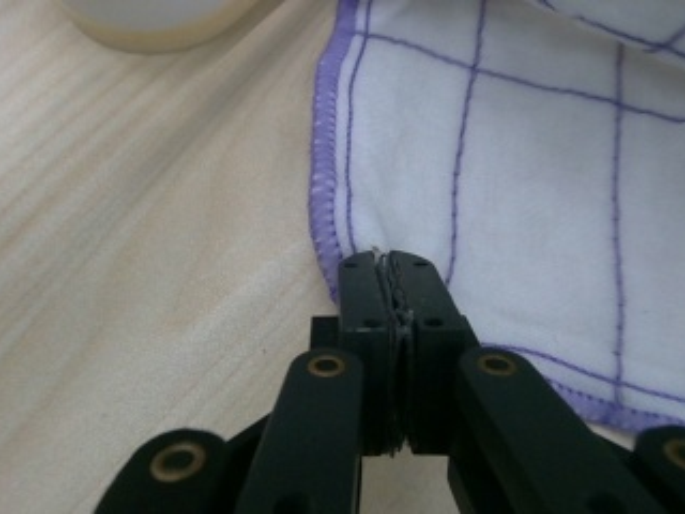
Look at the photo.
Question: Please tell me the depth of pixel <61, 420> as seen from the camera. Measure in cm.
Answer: About 11.2 centimetres.

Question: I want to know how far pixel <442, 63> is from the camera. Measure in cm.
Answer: 14.4 centimetres from the camera.

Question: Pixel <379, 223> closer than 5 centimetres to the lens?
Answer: No.

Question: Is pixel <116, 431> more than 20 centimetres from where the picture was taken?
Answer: No.

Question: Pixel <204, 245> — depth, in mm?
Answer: 126 millimetres from the camera.

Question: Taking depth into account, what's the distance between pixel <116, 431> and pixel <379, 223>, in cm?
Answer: It comes to 8.2 centimetres.

